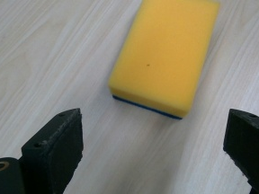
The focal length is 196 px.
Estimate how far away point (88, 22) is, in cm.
21.3
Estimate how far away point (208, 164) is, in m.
0.172
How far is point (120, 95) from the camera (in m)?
0.171
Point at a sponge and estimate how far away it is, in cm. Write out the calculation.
Location: (167, 54)
Opposite edges: (127, 37), (203, 62)
Apparent span = sqrt((203 - 127)^2 + (62 - 37)^2) = 80 px
True span ≈ 6.7 cm
Distance from the camera = focal length * true span / apparent span = 196 * 6.7 / 80 = 16.4 cm
